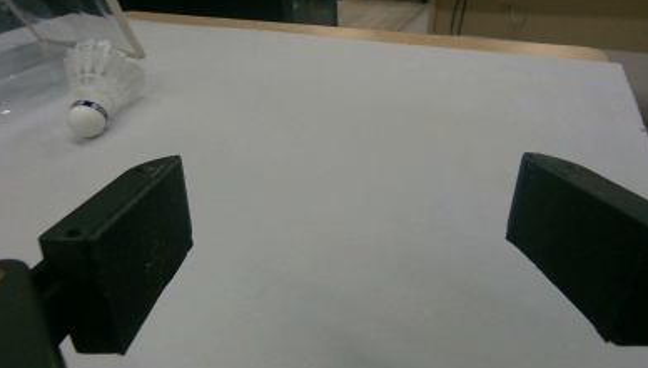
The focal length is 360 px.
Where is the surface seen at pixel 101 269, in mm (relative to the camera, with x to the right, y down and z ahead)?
(-38, 15, 61)

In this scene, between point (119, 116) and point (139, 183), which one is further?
point (119, 116)

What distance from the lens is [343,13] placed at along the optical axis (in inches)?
114.16

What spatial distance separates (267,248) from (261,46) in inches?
12.34

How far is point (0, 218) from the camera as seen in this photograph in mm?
225

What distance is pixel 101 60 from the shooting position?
0.303 metres

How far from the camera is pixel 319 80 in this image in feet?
1.131

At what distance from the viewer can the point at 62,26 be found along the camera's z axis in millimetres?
456

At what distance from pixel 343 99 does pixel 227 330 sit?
0.215 metres

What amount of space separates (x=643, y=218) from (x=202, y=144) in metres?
0.259

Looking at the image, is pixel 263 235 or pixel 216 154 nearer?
pixel 263 235

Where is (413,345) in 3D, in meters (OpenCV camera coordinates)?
(0.036, 0.066, 0.148)

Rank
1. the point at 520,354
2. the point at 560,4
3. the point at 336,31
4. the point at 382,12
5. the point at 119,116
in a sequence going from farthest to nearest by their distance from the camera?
the point at 382,12, the point at 560,4, the point at 336,31, the point at 119,116, the point at 520,354

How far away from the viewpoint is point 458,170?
0.230 metres

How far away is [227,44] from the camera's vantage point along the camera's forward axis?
0.442 metres

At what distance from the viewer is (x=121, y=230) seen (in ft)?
0.218

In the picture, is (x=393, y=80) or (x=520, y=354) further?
(x=393, y=80)

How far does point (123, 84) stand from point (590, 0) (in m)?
1.372

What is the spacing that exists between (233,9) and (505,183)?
61.72 inches

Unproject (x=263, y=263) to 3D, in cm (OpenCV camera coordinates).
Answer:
(-3.1, 4.0, 18.6)

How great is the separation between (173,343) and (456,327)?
0.397ft

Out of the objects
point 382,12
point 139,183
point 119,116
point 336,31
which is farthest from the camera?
point 382,12

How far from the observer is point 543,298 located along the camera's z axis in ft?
0.524
